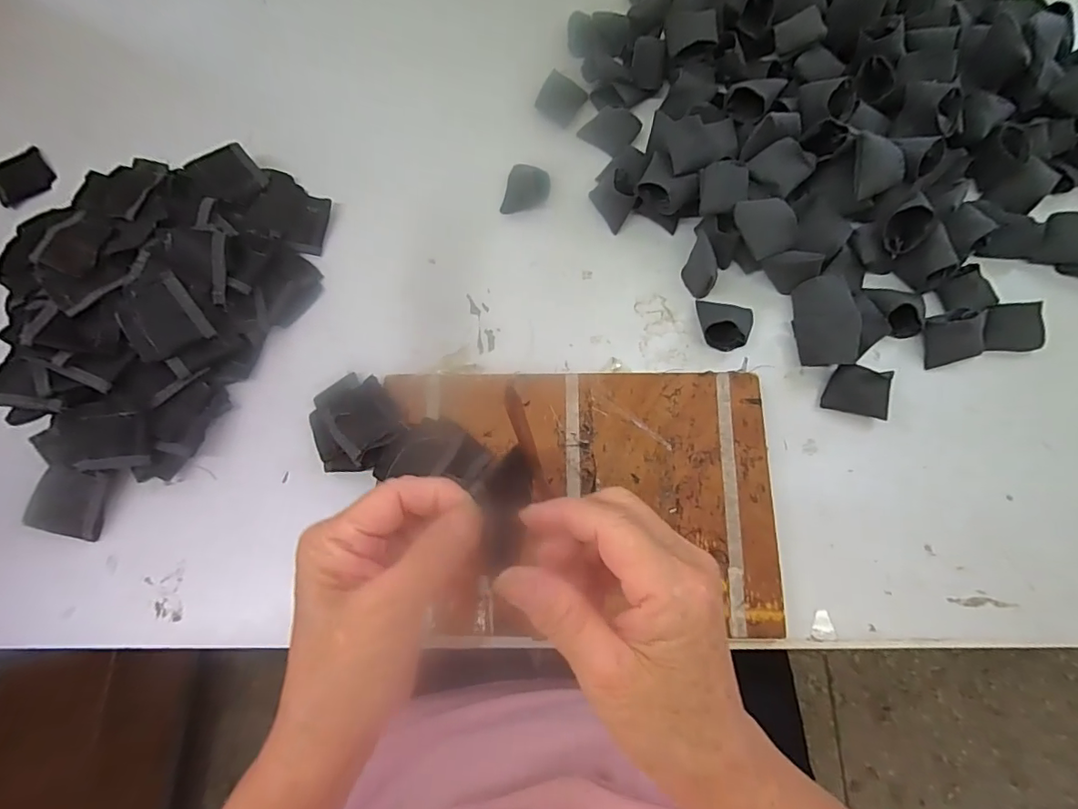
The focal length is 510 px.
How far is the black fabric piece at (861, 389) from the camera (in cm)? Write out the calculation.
Endpoints: (824, 388), (889, 401)
True span ≈ 4.8 cm
Apparent span = √((889 − 824)² + (401 − 388)²) = 66 px
Distance = focal length × true span / apparent span = 510 × 4.8 / 66 = 37.1 cm
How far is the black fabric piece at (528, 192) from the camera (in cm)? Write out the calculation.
Endpoints: (505, 190), (550, 190)
True span ≈ 3.7 cm
Apparent span = 550 − 505 = 45 px
Distance = focal length × true span / apparent span = 510 × 3.7 / 45 = 41.9 cm
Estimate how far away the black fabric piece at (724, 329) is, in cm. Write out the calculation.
Endpoints: (698, 318), (753, 318)
True span ≈ 4.1 cm
Apparent span = 753 − 698 = 55 px
Distance = focal length × true span / apparent span = 510 × 4.1 / 55 = 38.0 cm
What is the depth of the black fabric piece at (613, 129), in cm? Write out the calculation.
Endpoints: (595, 147), (630, 111)
True span ≈ 4.3 cm
Apparent span = √((630 − 595)² + (147 − 111)²) = 50 px
Distance = focal length × true span / apparent span = 510 × 4.3 / 50 = 43.9 cm
